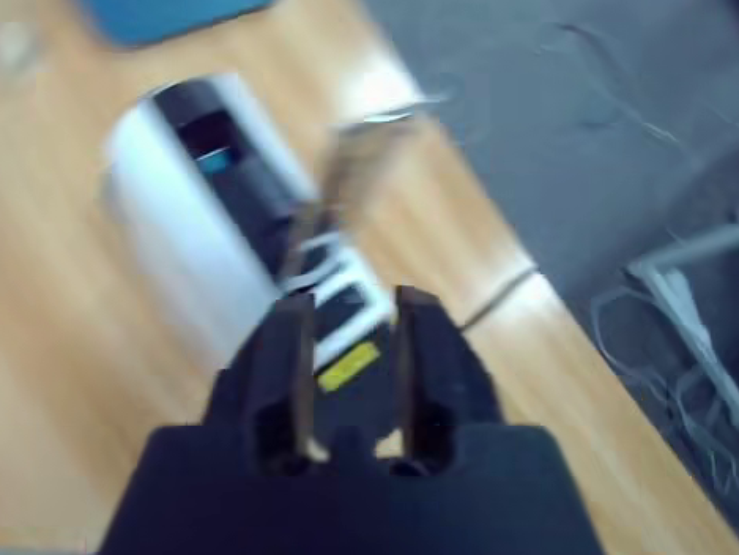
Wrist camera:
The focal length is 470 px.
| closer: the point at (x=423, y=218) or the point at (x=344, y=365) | point at (x=344, y=365) |
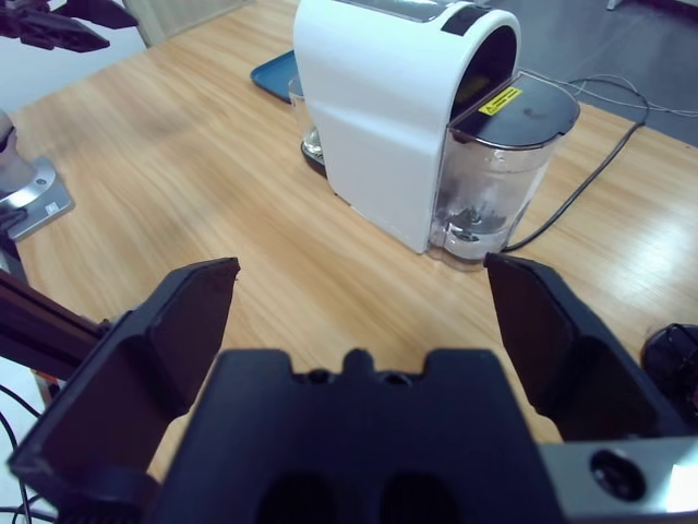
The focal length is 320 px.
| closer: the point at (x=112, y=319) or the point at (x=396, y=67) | point at (x=396, y=67) |
